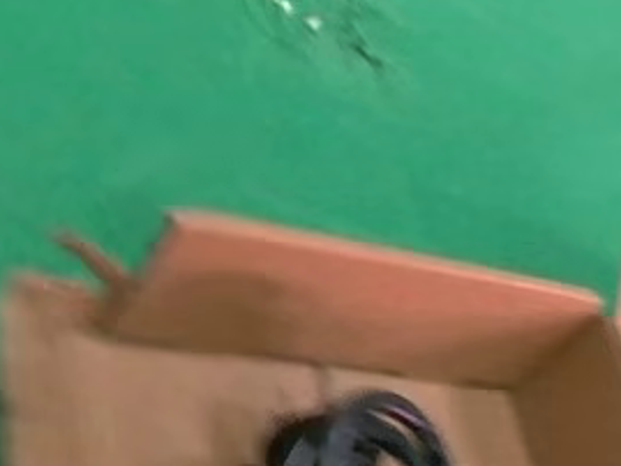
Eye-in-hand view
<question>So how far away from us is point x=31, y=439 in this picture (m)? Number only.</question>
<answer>0.233</answer>
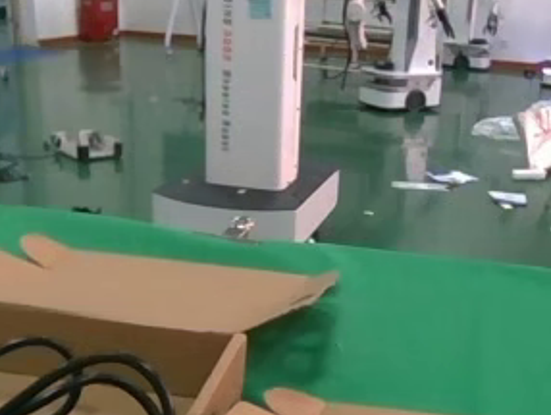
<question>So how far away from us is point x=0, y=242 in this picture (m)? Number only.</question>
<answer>0.797</answer>
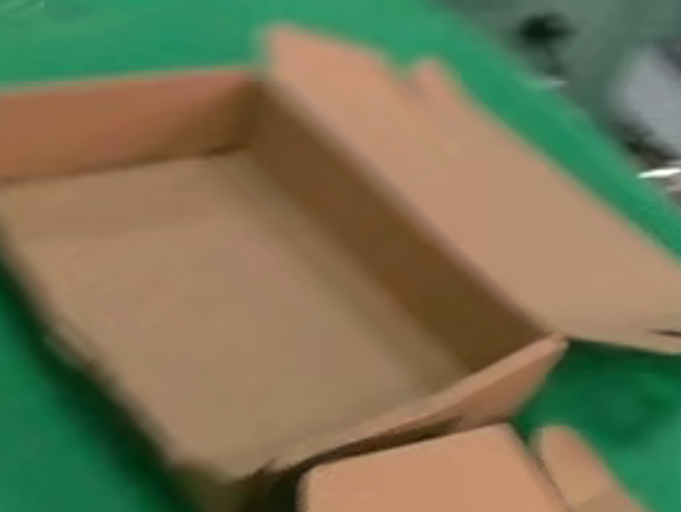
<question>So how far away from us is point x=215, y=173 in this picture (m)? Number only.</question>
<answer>0.597</answer>
